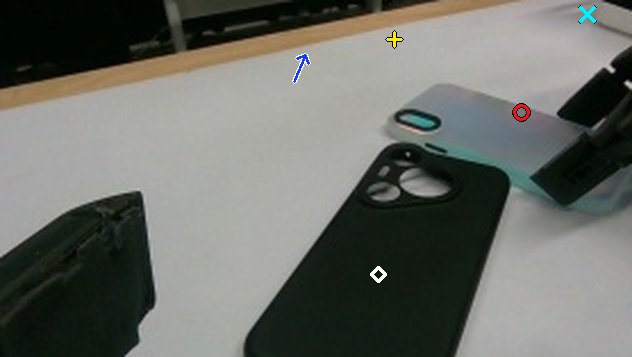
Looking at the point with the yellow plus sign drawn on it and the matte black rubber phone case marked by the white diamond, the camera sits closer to the matte black rubber phone case marked by the white diamond.
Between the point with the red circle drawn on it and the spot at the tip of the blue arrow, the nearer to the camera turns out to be the point with the red circle drawn on it.
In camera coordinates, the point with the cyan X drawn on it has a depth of 0.49 m.
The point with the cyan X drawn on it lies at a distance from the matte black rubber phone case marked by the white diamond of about 0.43 m.
